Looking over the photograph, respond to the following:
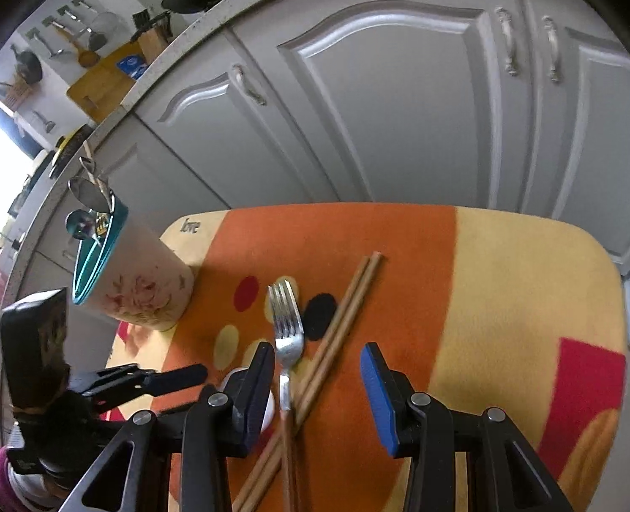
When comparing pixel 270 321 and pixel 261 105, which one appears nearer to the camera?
pixel 270 321

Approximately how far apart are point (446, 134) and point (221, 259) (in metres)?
0.410

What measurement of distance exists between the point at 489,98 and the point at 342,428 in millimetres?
455

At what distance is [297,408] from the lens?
5.95 inches

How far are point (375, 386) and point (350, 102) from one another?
450 mm

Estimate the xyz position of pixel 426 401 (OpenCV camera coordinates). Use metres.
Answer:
(0.037, 0.047, 0.071)

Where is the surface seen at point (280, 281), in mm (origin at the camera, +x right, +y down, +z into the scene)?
(-30, 22, 220)

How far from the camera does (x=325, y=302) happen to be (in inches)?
7.53

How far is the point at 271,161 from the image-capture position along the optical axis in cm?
62.1

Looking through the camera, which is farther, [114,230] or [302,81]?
[302,81]

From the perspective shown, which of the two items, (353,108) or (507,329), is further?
(353,108)

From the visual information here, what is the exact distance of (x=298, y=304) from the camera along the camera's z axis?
201mm

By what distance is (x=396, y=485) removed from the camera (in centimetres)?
10.2

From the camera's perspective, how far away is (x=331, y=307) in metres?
0.187

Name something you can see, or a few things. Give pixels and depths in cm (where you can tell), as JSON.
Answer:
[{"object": "fork", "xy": [287, 322], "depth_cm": 19.0}, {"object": "floral holder cup", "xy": [141, 288], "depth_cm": 21.0}, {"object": "spoon", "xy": [268, 407]}]

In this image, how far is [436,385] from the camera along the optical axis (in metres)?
0.128

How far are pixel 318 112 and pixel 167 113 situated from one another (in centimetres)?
41.8

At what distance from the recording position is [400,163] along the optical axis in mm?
486
